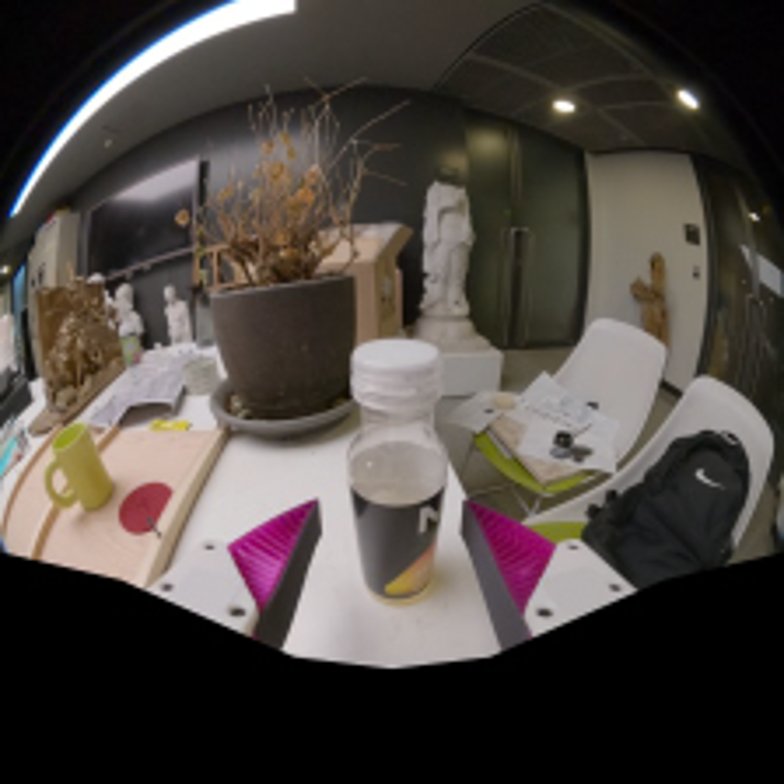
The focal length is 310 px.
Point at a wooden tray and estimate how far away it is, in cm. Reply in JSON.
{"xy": [169, 449], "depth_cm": 35.3}
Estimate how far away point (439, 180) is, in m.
2.10
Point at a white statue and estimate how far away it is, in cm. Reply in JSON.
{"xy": [176, 316], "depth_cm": 190.8}
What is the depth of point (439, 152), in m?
2.01
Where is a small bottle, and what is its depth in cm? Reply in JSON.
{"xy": [397, 467], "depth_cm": 13.8}
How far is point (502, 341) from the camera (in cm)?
305.5
